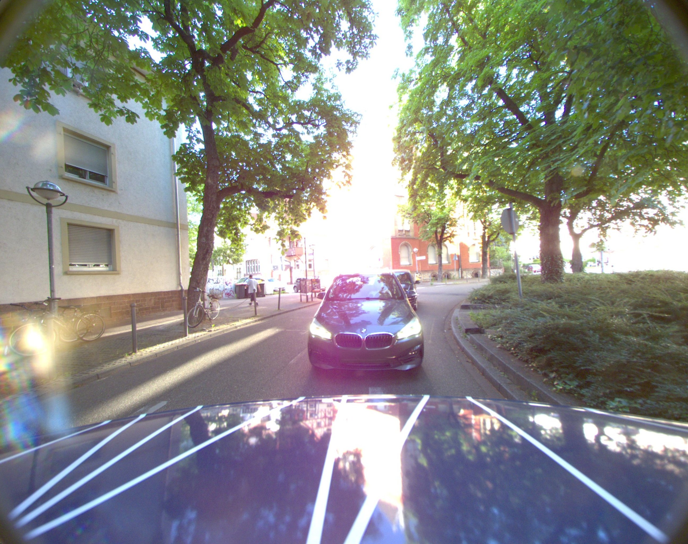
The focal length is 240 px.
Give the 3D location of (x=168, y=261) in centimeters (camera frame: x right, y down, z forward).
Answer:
(-777, -58, 1063)

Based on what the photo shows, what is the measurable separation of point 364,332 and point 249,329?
5.52 meters

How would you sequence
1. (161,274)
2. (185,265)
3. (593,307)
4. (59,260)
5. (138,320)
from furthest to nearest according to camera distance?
1. (185,265)
2. (161,274)
3. (138,320)
4. (59,260)
5. (593,307)

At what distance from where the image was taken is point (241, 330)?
302 inches

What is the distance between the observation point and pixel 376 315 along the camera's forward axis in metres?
3.77

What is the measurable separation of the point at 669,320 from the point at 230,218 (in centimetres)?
1346

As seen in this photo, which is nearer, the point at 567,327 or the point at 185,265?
the point at 567,327

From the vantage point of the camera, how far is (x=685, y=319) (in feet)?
9.31

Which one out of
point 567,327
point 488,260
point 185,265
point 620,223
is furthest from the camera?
point 488,260

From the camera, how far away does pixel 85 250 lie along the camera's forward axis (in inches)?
322

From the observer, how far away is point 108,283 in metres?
8.62

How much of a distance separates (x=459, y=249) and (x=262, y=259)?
105ft

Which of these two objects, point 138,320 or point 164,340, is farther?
point 138,320

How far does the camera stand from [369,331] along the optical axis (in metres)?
3.45

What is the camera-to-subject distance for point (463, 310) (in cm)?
841

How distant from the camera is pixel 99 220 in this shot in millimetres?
8449

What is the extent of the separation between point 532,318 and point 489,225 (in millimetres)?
27292

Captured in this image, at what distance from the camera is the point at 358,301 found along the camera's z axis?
17.7 ft

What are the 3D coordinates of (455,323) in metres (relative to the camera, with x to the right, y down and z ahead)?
(3.16, 1.40, 6.94)

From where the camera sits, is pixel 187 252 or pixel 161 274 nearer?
pixel 161 274

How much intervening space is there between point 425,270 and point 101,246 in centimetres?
2777

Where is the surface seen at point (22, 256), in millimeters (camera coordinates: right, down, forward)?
(-9025, -512, 6765)

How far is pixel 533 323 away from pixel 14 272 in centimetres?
1203
